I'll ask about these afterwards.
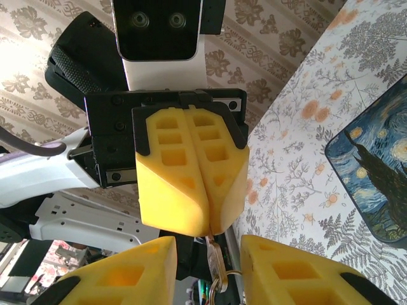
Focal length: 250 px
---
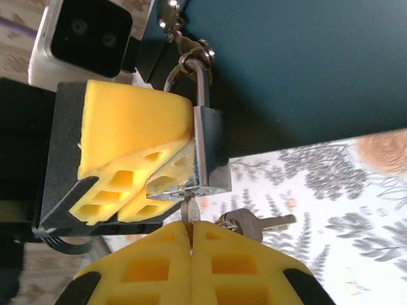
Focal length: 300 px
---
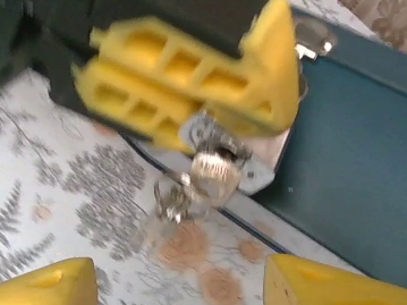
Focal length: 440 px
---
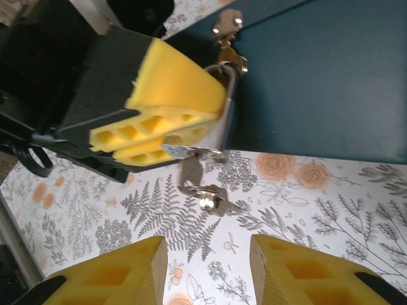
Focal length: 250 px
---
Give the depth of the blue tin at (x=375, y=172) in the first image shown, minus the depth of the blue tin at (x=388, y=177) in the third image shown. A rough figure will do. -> 7 centimetres
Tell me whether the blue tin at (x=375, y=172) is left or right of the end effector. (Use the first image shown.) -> right
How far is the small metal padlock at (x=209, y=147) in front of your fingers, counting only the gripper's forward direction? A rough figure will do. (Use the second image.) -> 1 centimetre
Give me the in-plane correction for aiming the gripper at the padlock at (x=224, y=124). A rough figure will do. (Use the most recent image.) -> 1 centimetre to the right, 4 centimetres up
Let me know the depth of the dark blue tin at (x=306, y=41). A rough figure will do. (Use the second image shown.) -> 7 centimetres
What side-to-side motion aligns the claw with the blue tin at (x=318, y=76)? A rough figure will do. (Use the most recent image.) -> 4 centimetres to the right
